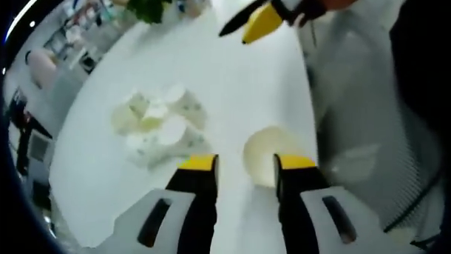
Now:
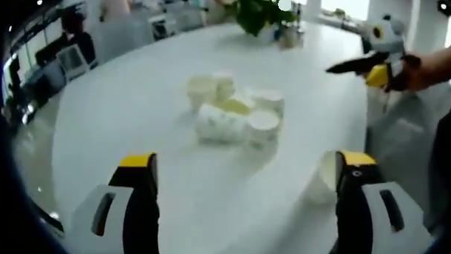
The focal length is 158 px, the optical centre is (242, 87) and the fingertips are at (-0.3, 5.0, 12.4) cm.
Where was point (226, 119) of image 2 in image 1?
[149, 142]
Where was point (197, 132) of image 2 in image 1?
[137, 165]
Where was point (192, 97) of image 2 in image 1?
[119, 132]
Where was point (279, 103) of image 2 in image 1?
[185, 99]
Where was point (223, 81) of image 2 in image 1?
[134, 100]
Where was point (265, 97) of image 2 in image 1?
[169, 100]
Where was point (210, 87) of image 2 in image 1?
[127, 114]
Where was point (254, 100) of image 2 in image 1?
[166, 105]
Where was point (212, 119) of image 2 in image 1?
[139, 149]
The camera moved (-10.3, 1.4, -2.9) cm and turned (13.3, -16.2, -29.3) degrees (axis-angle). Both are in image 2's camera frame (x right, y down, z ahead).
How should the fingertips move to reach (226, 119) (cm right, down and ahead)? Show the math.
In image 1: (149, 142)
Lens distortion: too large to triangulate
Estimated depth ≈ 27.0 cm
Right of the camera = (x - centre x) · depth / focal length = (226 - 242) · 27.0 / 158 = -2.7 cm
Down from the camera = (y - centre y) · depth / focal length = (119 - 87) · 27.0 / 158 = 5.5 cm
Offset = (right, down, depth) - fingertips = (-2.7, 5.5, 27.0) - (-0.3, 5.0, 12.4) = (-2.4, 0.5, 14.6) cm
Between the fingers? no
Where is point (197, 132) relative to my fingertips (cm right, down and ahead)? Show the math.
In image 1: (137, 165)
Lens distortion: too large to triangulate
Estimated depth ≈ 27.1 cm
Right of the camera ≈ -8.2 cm
Down from the camera ≈ 8.1 cm
Offset = (right, down, depth) - fingertips = (-8.2, 8.1, 27.1) - (-0.3, 5.0, 12.4) = (-7.9, 3.1, 14.7) cm
Between the fingers? no
